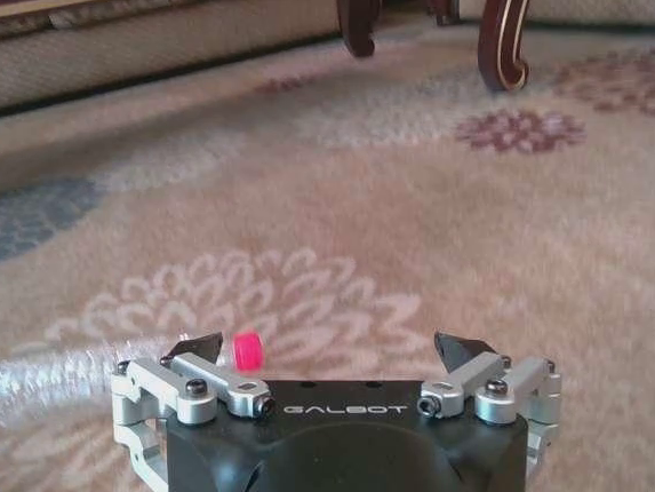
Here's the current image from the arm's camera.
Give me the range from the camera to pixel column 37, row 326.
49.0 cm.
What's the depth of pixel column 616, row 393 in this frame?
32.8 cm.
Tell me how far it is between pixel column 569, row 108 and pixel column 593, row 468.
71.1 cm.
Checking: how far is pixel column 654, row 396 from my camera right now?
32.3 cm.
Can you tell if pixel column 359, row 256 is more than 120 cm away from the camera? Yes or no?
No.
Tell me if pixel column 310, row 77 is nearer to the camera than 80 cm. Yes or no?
No.
